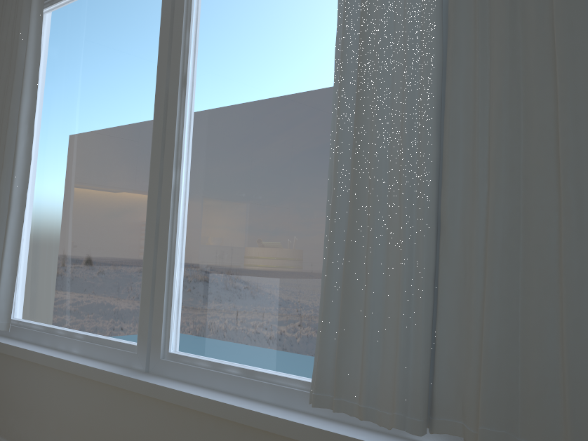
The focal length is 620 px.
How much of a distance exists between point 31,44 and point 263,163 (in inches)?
68.8

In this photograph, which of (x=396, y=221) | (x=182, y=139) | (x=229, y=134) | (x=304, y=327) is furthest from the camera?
(x=182, y=139)

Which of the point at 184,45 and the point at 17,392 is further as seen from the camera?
the point at 17,392

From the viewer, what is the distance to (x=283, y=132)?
7.19ft

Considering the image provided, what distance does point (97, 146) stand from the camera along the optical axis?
2956 millimetres

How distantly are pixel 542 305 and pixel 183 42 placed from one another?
5.88 feet

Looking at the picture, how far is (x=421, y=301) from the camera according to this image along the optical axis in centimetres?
157

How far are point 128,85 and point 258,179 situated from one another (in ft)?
3.24

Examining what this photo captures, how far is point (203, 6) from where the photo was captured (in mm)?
2537

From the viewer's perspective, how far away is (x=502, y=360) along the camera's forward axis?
56.8 inches

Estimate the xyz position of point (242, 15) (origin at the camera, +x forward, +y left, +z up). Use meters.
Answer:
(2.38, 0.20, 0.80)

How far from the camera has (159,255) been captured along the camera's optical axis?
8.30ft

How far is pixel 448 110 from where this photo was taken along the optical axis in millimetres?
1586

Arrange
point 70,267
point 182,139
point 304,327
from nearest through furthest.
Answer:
point 304,327
point 182,139
point 70,267

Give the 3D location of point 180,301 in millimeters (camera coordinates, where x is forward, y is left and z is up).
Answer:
(2473, 449, -318)

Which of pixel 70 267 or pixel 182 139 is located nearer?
pixel 182 139

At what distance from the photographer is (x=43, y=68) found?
3.39 metres

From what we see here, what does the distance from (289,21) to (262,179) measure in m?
0.58

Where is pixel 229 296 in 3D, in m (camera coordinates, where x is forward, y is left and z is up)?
(2.30, 0.24, -0.28)

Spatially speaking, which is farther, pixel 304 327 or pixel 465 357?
pixel 304 327

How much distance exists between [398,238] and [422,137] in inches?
10.5

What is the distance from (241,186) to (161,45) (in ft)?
2.66

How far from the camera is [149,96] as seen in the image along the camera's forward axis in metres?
2.72
